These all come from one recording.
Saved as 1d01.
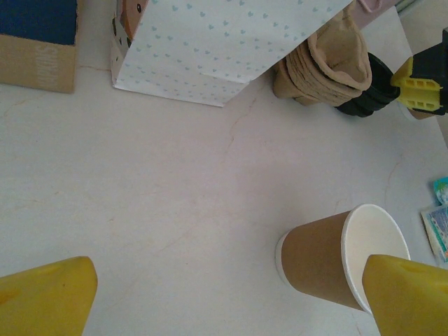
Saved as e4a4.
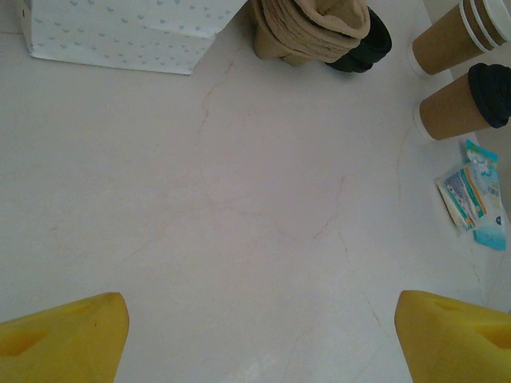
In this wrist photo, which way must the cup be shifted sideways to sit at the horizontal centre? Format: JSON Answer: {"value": "left"}
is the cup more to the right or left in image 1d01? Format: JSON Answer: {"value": "right"}
